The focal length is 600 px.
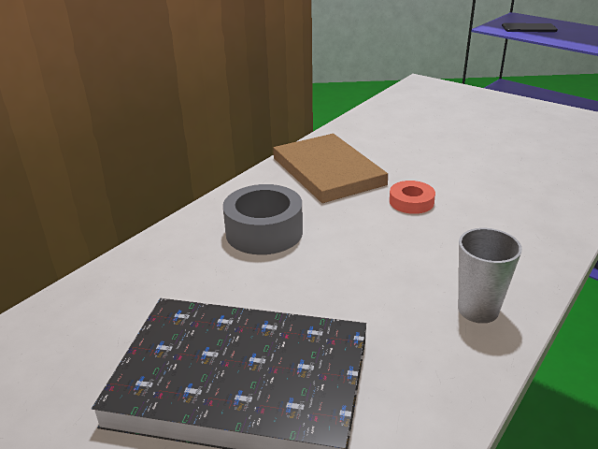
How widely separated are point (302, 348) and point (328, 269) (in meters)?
0.18

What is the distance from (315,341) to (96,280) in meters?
0.32

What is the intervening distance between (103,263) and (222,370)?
0.956 feet

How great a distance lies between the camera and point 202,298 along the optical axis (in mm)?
739

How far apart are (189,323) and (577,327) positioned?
1.47m

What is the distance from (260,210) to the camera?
88.4 cm

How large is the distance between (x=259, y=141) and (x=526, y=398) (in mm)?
957

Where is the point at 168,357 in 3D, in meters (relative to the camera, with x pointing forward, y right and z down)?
(0.617, -0.133, 0.136)

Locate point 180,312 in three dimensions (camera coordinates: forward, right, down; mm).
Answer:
(675, -132, 99)

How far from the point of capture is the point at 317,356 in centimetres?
61.3

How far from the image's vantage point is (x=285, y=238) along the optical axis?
2.659 feet

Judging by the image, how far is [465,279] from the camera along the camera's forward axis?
66.6cm

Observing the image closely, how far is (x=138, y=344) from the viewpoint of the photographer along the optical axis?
2.082ft

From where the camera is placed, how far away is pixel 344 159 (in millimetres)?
998

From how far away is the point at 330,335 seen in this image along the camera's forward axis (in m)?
0.64

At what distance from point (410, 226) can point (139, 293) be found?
1.260ft

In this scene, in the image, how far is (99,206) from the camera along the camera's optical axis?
117.6 centimetres

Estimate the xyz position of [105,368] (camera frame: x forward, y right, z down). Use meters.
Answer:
(0.646, -0.207, 0.153)
